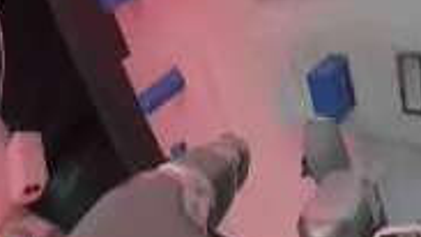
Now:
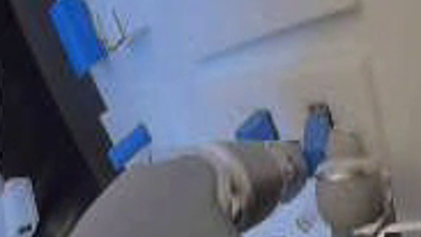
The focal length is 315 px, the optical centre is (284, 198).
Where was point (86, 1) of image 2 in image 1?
out of view
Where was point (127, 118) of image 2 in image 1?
[158, 62]
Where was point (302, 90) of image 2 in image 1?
[392, 37]
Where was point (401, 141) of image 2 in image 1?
out of view
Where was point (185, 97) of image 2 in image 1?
[235, 37]
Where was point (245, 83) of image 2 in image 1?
[318, 22]
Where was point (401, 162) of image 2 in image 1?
out of view
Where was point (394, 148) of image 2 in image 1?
out of view
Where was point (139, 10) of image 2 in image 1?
out of view
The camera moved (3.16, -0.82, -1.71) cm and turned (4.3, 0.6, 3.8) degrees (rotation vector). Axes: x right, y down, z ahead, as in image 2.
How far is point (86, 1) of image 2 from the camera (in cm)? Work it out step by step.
In image 1: out of view, so can't triangulate
Depth ≈ 22.2 cm
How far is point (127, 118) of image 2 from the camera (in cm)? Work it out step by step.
In image 1: (158, 62)
Lens distortion: too large to triangulate
Depth ≈ 29.1 cm
